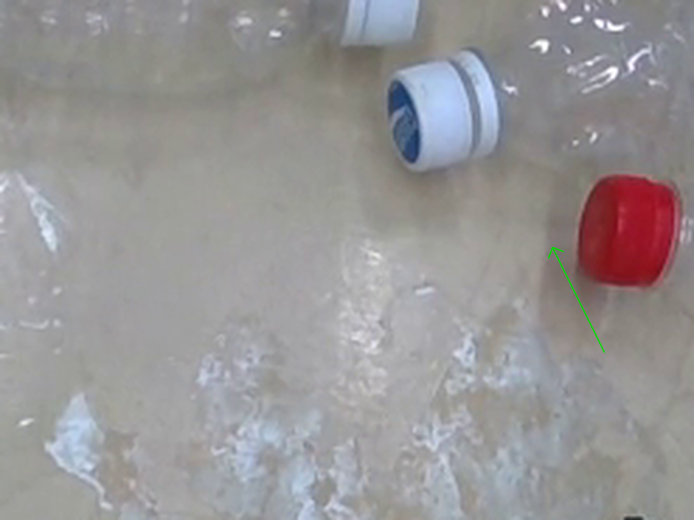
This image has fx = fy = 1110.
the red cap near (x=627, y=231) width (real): 1.1 inches
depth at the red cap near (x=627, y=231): 12.2 inches
